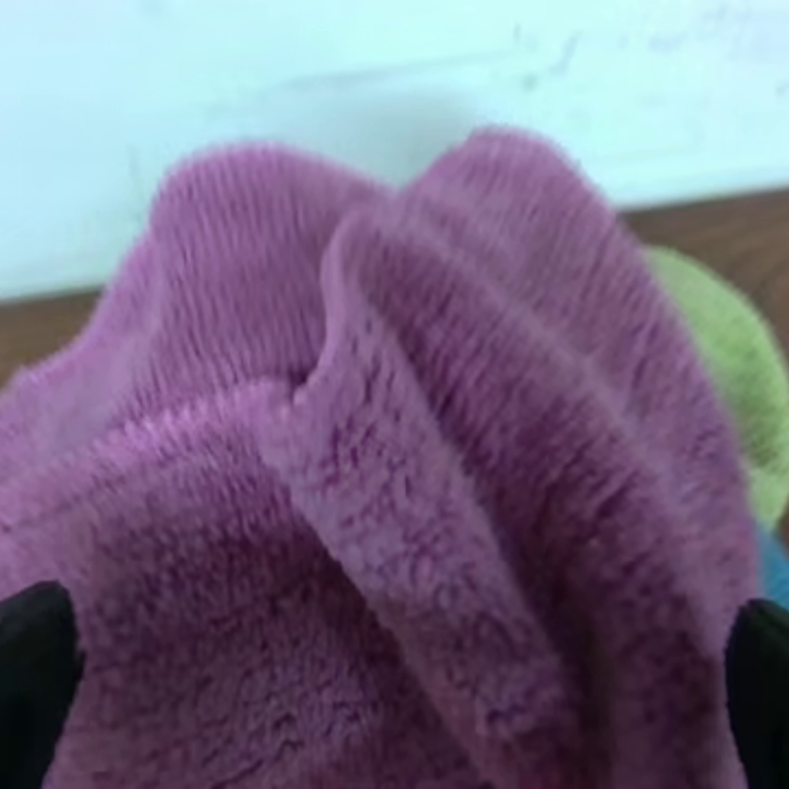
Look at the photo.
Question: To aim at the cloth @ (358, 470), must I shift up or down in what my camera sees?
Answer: up

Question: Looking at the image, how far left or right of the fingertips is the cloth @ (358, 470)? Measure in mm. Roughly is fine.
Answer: left: 5 millimetres

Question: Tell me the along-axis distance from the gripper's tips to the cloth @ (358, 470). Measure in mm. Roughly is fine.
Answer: ~12 millimetres

